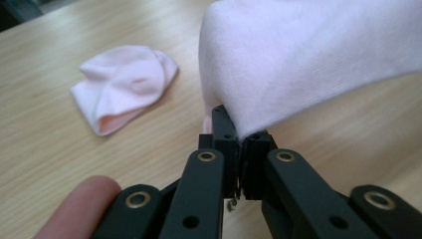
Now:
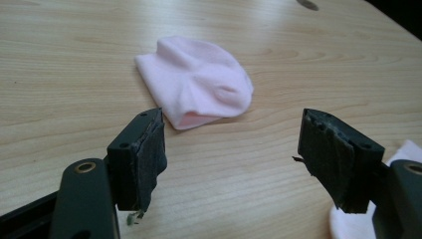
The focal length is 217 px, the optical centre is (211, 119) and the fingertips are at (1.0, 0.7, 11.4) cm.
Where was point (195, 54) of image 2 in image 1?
[111, 63]
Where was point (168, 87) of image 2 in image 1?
[91, 103]
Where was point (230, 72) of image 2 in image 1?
[143, 63]
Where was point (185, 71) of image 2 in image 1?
[106, 82]
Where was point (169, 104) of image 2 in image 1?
[90, 116]
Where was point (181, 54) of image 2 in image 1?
[99, 69]
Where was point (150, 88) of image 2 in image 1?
[80, 110]
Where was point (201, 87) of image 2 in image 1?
[122, 89]
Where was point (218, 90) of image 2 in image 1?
[132, 85]
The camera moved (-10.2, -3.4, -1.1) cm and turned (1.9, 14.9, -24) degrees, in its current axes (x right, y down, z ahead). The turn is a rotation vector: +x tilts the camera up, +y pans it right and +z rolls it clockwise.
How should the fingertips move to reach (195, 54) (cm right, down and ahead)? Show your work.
In image 1: (111, 63)
Lens distortion: small
With the camera's turn undone = (111, 63) rotated by (-1.9, -14.9, 24) degrees = (72, 9)
Parallax in x = 72 − 195 = -123 px
Pixels from centre = 72 − 211 = -139 px
Depth = (focal length × move right − pixels from centre × move ahead) / parallax = (217 × (-10.2) − (-139) × (-1.1)) / (-123) = (-2213.4 − 152.9) / (-123) = -2366.3 / (-123) = 19.2 cm
Right of the camera = (x − centre x) × depth / focal length = (195 − 211) × 19.2 / 217 = -1.4 cm
Down from the camera = (y − centre y) × depth / focal length = (54 − 119) × 19.2 / 217 = -5.8 cm
Offset = (right, down, depth) − fingertips = (-1.4, -5.8, 19.2) − (1.0, 0.7, 11.4) = (-2.4, -6.5, 7.8) cm
Between the fingers? no
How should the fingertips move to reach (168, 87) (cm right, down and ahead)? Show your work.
In image 1: (91, 103)
Lens distortion: small
With the camera's turn undone = (91, 103) rotated by (-1.9, -14.9, 24) degrees = (26, 38)
Parallax in x = 26 − 168 = -142 px
Pixels from centre = 26 − 211 = -185 px
Depth = (focal length × move right − pixels from centre × move ahead) / parallax = (217 × (-10.2) − (-185) × (-1.1)) / (-142) = (-2213.4 − 203.5) / (-142) = -2416.9 / (-142) = 17.0 cm
Right of the camera = (x − centre x) × depth / focal length = (168 − 211) × 17.0 / 217 = -3.4 cm
Down from the camera = (y − centre y) × depth / focal length = (87 − 119) × 17.0 / 217 = -2.5 cm
Offset = (right, down, depth) − fingertips = (-3.4, -2.5, 17.0) − (1.0, 0.7, 11.4) = (-4.4, -3.2, 5.6) cm
Between the fingers? no
